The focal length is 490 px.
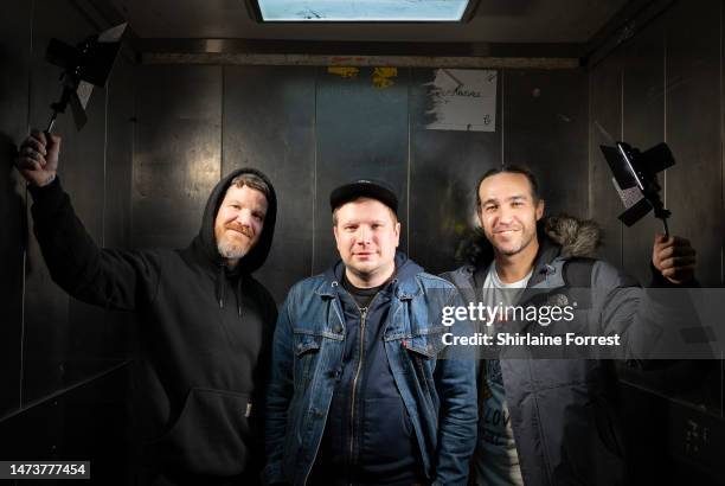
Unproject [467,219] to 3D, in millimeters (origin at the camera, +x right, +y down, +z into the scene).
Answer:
(248, -55, 1163)

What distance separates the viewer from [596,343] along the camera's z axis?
1.15 meters

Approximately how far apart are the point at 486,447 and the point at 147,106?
3.71 feet

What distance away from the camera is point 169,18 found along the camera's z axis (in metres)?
1.17

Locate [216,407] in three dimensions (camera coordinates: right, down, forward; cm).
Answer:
(-34, 38, 113)

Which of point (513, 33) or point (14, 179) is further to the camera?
point (513, 33)

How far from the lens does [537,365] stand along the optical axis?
3.76ft

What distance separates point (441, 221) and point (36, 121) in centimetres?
90

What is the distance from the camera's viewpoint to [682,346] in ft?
3.56

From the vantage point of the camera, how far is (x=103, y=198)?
44.5 inches

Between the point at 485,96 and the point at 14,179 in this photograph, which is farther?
the point at 485,96

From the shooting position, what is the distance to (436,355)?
1.15m

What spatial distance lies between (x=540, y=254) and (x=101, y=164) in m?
1.03

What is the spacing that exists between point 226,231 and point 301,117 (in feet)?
1.06

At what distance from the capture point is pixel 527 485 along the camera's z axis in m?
1.13

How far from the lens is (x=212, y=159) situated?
1.18 m

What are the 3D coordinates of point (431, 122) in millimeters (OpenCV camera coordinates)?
(165, -286, 1171)

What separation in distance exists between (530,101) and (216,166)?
76cm

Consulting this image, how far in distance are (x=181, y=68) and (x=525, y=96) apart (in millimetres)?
819

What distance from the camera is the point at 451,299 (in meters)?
1.16

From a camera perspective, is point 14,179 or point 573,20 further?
point 573,20
